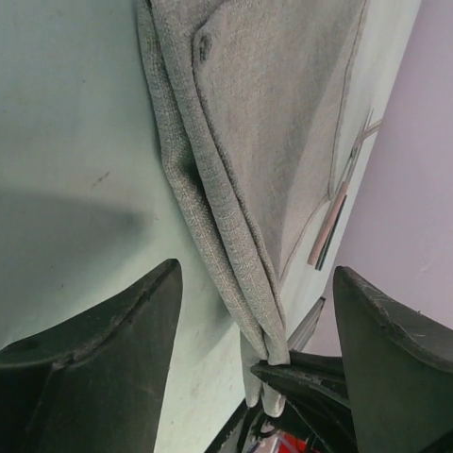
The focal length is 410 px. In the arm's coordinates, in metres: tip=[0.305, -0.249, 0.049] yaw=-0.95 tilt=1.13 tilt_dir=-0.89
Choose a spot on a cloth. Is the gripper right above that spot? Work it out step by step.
Cloth: at (246, 58)
Going straight down, the gripper lands at: (161, 240)
Offset right in the picture ≈ 0.078 m
Offset up in the picture ≈ 0.041 m
Picture right, in the arm's axes = (cos(yaw), sin(yaw)) = (cos(-0.95), sin(-0.95)) = (0.582, -0.813)
Picture up, in the arm's axes = (-sin(yaw), cos(yaw)) = (0.813, 0.582)
Move = offset right * picture right + offset up * picture up = 0.078 * (0.582, -0.813) + 0.041 * (0.813, 0.582) = (0.079, -0.040) m
Target = tip + move = (0.305, -0.249) + (0.079, -0.040) = (0.384, -0.289) m
Length of the move = sqrt(0.079^2 + (-0.040)^2) = 0.089 m
Lined up (within 0.02 m)? 0.089 >= 0.02, so no
